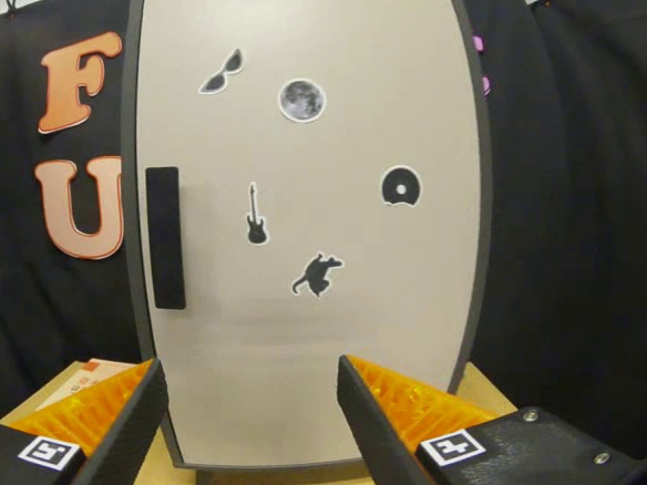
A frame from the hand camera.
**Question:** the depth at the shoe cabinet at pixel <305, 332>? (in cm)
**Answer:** 34.9 centimetres, roughly.

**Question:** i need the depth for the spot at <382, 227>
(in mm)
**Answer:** Roughly 338 millimetres.

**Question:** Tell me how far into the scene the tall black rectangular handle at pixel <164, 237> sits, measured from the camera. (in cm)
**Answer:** Approximately 29.5 centimetres.

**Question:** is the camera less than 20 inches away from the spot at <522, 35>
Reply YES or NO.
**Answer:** NO

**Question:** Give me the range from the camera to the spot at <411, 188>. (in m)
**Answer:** It's roughly 0.335 metres from the lens.

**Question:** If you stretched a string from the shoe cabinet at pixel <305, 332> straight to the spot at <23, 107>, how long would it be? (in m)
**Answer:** The distance is about 1.014 metres.

